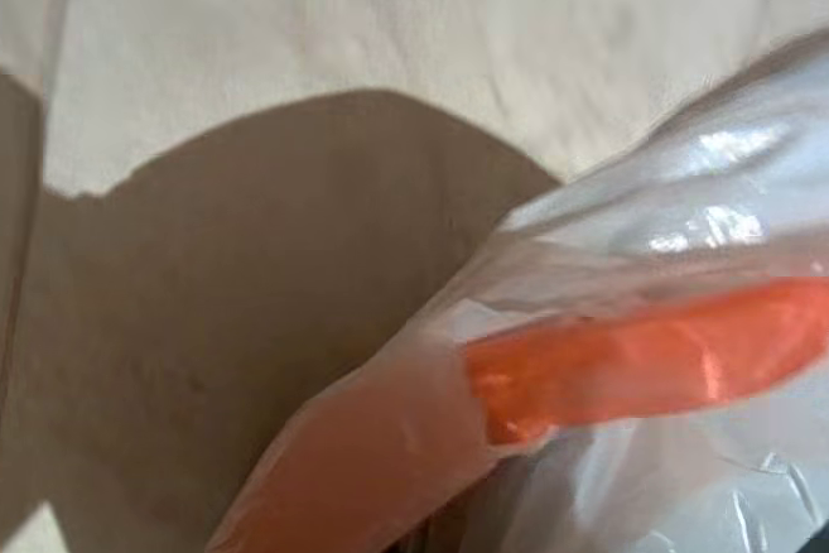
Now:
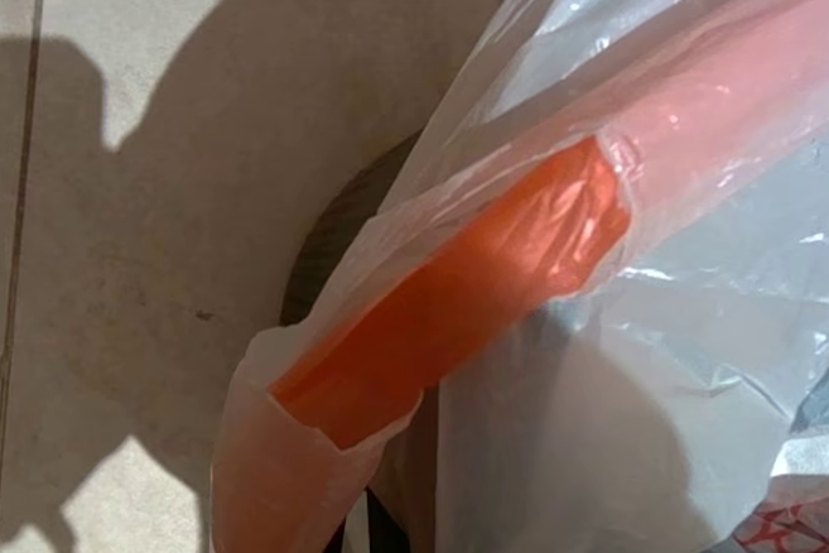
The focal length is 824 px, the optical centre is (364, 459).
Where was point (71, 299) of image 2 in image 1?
[65, 365]
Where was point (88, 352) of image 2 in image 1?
[80, 419]
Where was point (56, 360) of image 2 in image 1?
[46, 426]
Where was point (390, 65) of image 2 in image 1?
[390, 148]
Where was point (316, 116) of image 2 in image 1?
[317, 194]
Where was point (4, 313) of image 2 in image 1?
out of view
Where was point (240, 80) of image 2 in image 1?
[244, 156]
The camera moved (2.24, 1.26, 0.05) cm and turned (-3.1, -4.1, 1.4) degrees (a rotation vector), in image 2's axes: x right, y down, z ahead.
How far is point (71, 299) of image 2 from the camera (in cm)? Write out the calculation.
In image 1: (65, 365)
Lens distortion: small
Without the rotation = (65, 365) rotated by (3.1, 4.1, -1.4) degrees = (126, 329)
Shift in x = 126 - 71 = 55 px
Pixels from centre = 126 - 364 = -238 px
Depth = (focal length × move right - pixels from centre × move ahead) / shift = (824 × 2.24 - (-238) × 0.05) / 55 = (1845.76 - (-11.9)) / 55 = 1857.66 / 55 = 33.8 cm
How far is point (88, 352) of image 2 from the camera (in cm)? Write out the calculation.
In image 1: (80, 419)
Lens distortion: small
Without the rotation = (80, 419) rotated by (3.1, 4.1, -1.4) degrees = (142, 382)
Shift in x = 142 - 88 = 54 px
Pixels from centre = 142 - 364 = -222 px
Depth = (focal length × move right - pixels from centre × move ahead) / shift = (824 × 2.24 - (-222) × 0.05) / 54 = (1845.76 - (-11.1)) / 54 = 1856.86 / 54 = 34.4 cm
